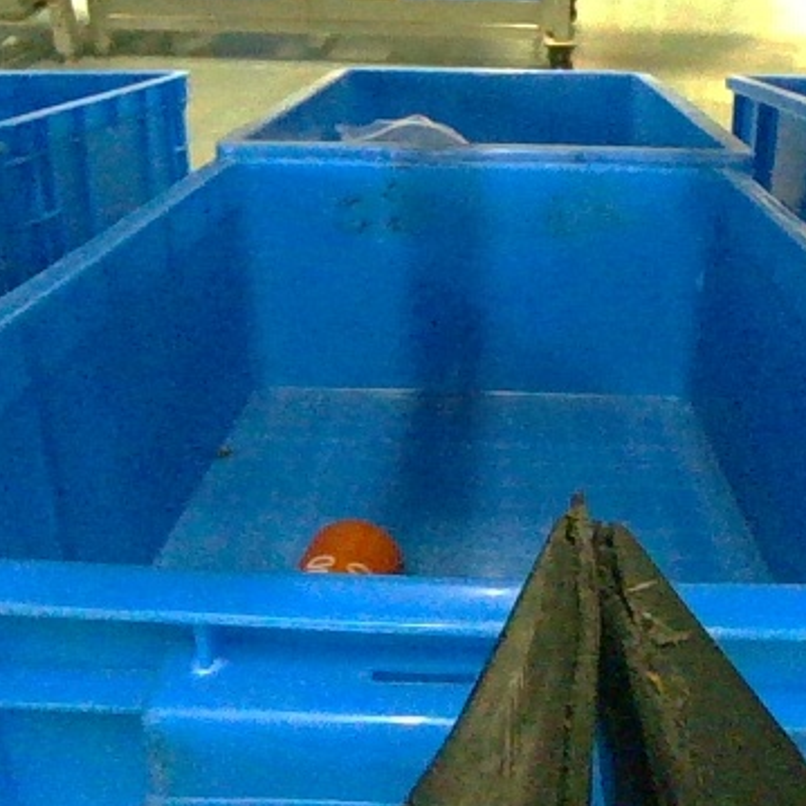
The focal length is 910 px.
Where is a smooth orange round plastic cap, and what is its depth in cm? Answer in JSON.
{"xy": [351, 546], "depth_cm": 38.7}
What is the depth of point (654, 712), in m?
0.072
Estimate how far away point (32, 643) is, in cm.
17.6
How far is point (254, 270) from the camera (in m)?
0.571
